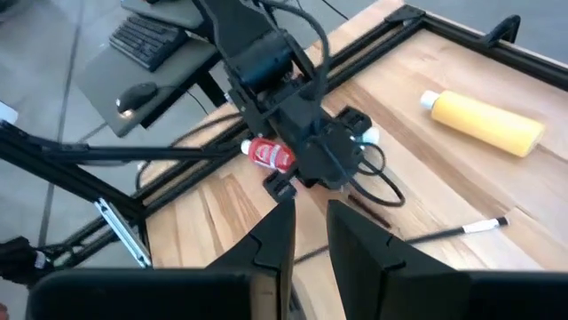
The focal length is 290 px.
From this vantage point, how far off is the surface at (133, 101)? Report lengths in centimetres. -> 73.9 cm.
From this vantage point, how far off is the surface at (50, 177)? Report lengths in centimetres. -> 46.1 cm.
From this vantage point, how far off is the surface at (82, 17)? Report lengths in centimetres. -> 475.5 cm.
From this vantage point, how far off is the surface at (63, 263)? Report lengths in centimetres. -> 61.8 cm.
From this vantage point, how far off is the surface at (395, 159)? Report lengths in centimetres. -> 47.2 cm.
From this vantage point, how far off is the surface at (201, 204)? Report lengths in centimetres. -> 57.8 cm.
